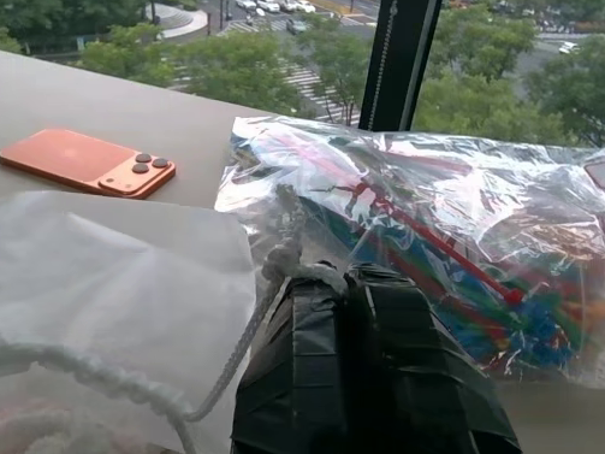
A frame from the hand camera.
what is distance of pixel x=478, y=204 to the camera
[inches] A rough figure will do. Leave out the unit. 12
Of pixel x=351, y=290 and pixel x=202, y=195, is the latter farther from the camera? Yes or no? Yes.
Could you work out the distance between pixel x=417, y=353 and pixel x=478, y=204 in inches? A rough figure will do. Leave out the unit. 11
what is distance of pixel x=136, y=187 to the camera
[inches] A rough figure will do. Leave out the unit. 15
